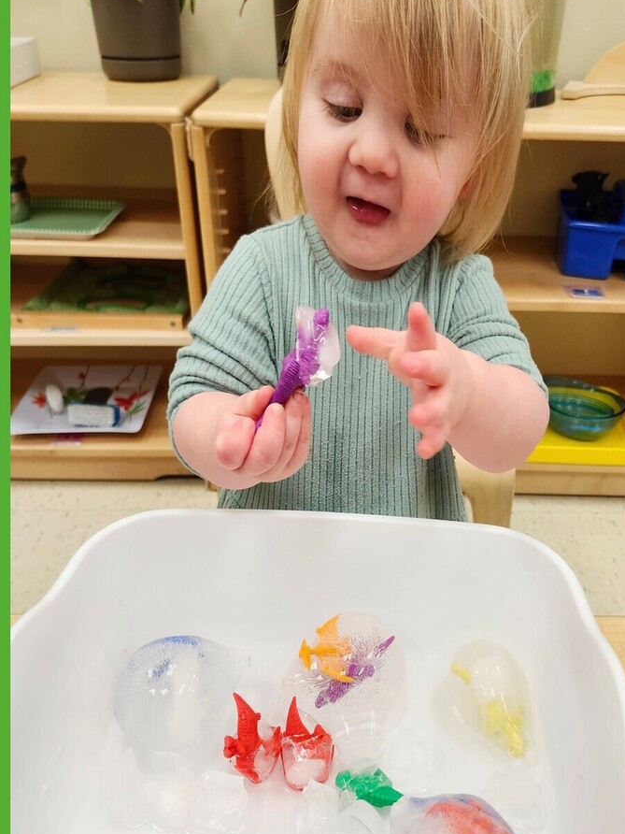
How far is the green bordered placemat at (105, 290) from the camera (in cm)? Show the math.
Edges: (29, 300), (188, 306)
Physical span: about 35.2 cm
Apparent span = sqrt((188 - 29)^2 + (306 - 300)^2) = 159 px
Focal length: about 720 px
Distance from the camera = focal length * physical span / apparent span = 720 * 35.2 / 159 = 159.4 cm
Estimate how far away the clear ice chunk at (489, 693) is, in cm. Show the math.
Edges: (488, 644), (515, 758)
Physical span: about 8.8 cm
Apparent span = sqrt((515 - 488)^2 + (758 - 644)^2) = 117 px
Distance from the camera = focal length * physical span / apparent span = 720 * 8.8 / 117 = 54.2 cm
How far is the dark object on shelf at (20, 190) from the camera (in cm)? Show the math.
Edges: (20, 156), (20, 223)
Physical span: about 13.4 cm
Apparent span = 223 - 156 = 67 px
Distance from the camera = focal length * physical span / apparent span = 720 * 13.4 / 67 = 144.0 cm
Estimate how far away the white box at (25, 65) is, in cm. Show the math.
Edges: (13, 37), (13, 88)
Physical span: about 10.0 cm
Apparent span = 88 - 37 = 51 px
Distance from the camera = focal length * physical span / apparent span = 720 * 10.0 / 51 = 141.2 cm
